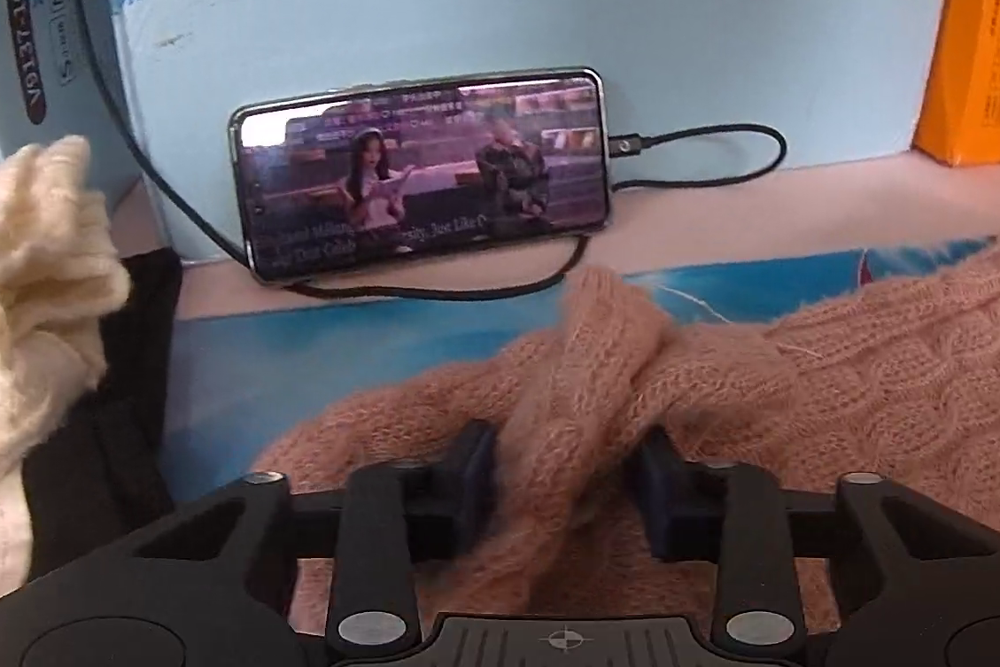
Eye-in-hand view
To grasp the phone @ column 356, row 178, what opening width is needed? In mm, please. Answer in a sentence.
Measured across, the phone @ column 356, row 178 comes to 72 millimeters.
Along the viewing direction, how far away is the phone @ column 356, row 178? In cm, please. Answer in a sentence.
The phone @ column 356, row 178 appears at a camera distance of 25.7 centimeters.
